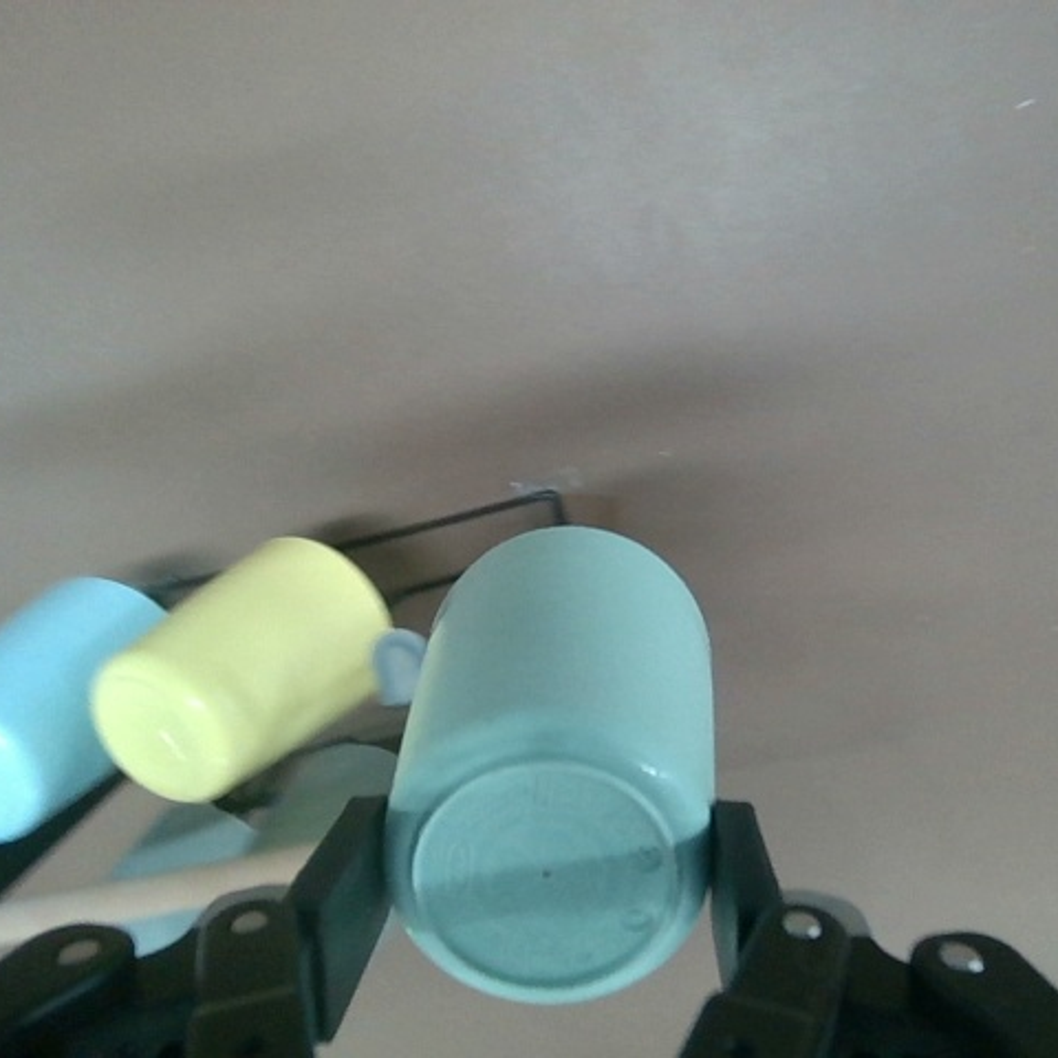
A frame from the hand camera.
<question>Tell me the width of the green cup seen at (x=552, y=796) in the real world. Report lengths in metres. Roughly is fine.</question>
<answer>I'd say 0.05 metres.</answer>
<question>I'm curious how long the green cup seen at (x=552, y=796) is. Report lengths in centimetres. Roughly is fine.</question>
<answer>10 centimetres.</answer>
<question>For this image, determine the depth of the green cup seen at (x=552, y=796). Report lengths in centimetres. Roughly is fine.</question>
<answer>Somewhere near 14 centimetres.</answer>
